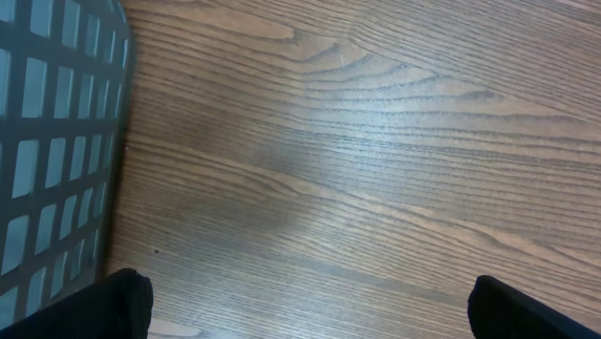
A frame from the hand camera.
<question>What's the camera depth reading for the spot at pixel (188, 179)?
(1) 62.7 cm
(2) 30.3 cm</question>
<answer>(2)</answer>
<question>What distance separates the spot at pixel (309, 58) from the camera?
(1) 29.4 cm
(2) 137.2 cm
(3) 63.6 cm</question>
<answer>(1)</answer>
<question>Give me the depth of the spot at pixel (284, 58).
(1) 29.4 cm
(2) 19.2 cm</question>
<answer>(1)</answer>
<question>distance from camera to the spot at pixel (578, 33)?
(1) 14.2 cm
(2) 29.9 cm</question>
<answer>(2)</answer>
